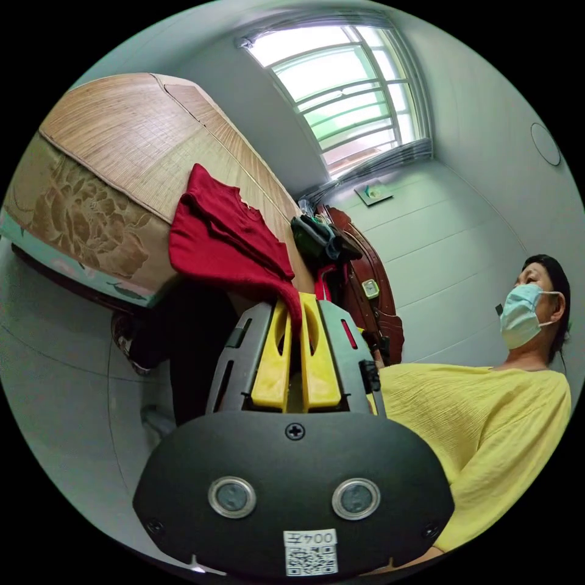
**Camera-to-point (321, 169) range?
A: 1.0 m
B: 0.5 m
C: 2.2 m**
C

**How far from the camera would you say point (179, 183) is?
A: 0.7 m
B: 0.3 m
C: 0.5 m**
B

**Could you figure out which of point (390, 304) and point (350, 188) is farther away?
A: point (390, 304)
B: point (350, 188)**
B

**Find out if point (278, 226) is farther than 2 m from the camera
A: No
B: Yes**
A

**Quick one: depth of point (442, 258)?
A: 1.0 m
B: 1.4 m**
B

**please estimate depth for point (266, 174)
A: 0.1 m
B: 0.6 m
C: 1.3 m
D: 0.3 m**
C

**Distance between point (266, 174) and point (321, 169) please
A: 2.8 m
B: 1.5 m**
B

